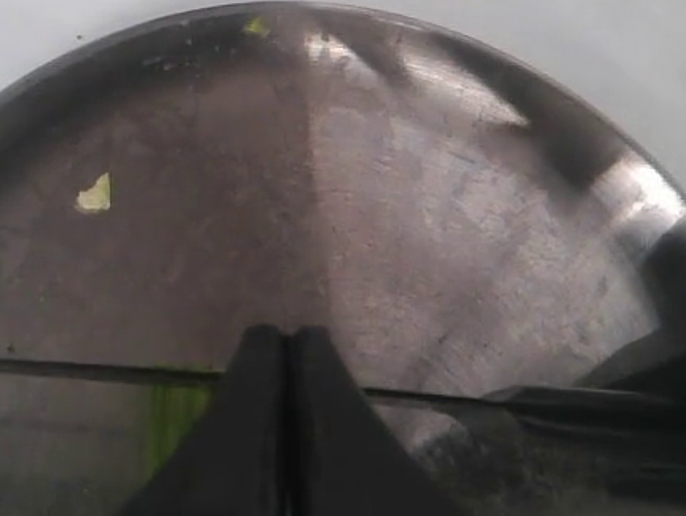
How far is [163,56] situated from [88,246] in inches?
2.22

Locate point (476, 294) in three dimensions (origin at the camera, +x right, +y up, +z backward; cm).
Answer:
(3.8, -1.0, -23.2)

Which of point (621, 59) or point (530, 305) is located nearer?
point (530, 305)

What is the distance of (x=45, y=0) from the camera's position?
0.211 metres

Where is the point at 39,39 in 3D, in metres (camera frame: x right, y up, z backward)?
(-0.083, 0.060, -0.206)

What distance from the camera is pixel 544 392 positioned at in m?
0.230

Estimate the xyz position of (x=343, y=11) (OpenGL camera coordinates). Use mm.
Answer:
(0, 74, -231)

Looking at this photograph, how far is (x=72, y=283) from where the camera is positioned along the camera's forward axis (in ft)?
0.629

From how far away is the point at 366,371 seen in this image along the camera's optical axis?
21.4 cm

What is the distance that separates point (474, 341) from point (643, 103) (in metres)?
0.114

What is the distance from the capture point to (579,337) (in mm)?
239

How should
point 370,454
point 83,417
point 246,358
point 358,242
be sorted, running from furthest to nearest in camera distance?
point 358,242, point 83,417, point 246,358, point 370,454

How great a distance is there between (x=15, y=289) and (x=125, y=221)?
32mm

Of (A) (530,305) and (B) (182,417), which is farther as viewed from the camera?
(A) (530,305)

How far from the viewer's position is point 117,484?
184mm

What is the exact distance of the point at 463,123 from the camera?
244mm

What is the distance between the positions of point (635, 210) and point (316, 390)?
18.3 centimetres

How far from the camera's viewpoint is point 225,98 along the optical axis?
0.714 ft

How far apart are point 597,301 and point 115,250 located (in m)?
0.142

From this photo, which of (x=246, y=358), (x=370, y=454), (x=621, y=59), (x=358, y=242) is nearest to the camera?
(x=370, y=454)

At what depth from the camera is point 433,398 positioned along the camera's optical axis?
0.218 meters

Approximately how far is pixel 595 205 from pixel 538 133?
0.028 metres

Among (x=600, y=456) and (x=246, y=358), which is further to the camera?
(x=600, y=456)
